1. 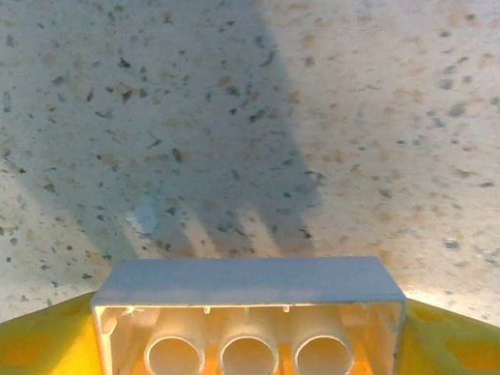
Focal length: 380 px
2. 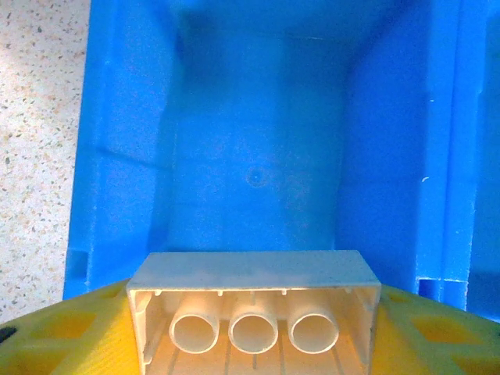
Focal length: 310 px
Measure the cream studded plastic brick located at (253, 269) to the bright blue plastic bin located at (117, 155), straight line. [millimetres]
approx. 93 millimeters
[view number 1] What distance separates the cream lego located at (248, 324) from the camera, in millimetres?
approx. 80 millimeters
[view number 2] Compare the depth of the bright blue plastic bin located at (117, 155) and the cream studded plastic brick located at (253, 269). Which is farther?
the bright blue plastic bin
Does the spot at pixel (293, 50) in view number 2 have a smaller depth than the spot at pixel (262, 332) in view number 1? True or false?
false
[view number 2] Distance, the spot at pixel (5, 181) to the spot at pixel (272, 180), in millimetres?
approx. 207 millimeters
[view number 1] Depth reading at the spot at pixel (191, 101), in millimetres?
approx. 90 millimeters
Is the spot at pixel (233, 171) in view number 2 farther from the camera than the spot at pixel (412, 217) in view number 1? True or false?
true
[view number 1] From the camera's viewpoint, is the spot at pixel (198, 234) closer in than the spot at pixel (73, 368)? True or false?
false
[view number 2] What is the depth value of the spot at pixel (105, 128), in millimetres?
approx. 128 millimeters
